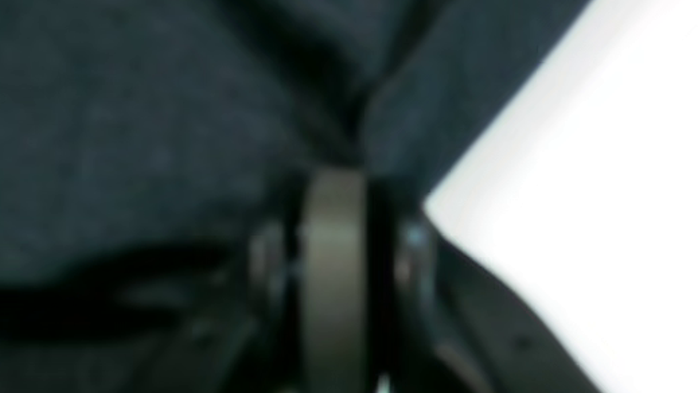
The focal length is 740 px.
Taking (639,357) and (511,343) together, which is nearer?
(511,343)

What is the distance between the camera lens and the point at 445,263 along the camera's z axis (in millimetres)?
94

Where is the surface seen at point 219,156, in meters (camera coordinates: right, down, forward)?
(-0.020, -0.006, 0.118)

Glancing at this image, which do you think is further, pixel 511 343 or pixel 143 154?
pixel 143 154

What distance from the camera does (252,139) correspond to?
0.12 meters

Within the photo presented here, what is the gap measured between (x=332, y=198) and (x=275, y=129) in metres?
0.03

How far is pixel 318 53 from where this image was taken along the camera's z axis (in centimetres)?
12.5

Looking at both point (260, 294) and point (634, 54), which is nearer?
point (260, 294)

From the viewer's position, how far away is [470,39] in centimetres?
12.9

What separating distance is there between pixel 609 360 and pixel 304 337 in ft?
0.19

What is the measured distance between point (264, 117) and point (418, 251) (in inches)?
1.59

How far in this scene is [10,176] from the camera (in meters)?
0.12

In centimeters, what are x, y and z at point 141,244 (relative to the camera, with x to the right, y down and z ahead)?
(-3.1, 0.8, 11.3)

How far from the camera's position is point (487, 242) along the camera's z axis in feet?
0.41

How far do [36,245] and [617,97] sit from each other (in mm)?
101

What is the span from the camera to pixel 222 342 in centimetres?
8.2

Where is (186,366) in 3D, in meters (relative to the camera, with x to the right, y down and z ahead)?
(-0.017, 0.018, 0.078)

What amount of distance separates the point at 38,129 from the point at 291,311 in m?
0.05

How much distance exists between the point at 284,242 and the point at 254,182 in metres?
0.02

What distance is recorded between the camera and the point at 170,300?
113 millimetres

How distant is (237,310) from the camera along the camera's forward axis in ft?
0.29
